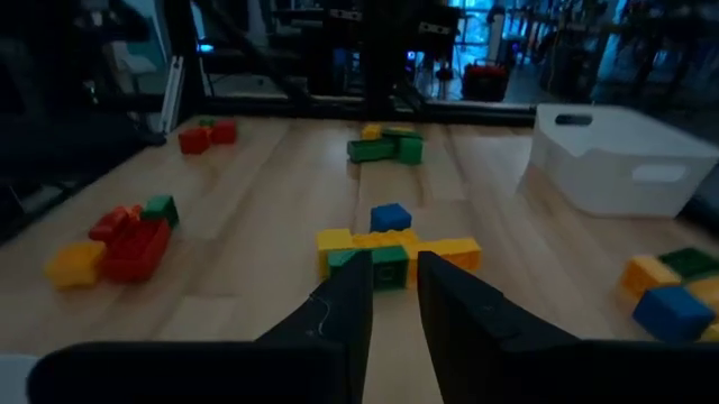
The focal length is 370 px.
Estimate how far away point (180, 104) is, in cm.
66.5
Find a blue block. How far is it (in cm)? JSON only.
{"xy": [672, 314], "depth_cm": 25.4}
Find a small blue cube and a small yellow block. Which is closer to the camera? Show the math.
Small blue cube: at (390, 218), depth ≈ 34.9 cm
Small yellow block: at (71, 269), depth ≈ 28.4 cm
Comparison: 28.4 < 34.9
Answer: small yellow block
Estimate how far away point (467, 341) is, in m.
0.071
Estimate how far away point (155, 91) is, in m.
0.699
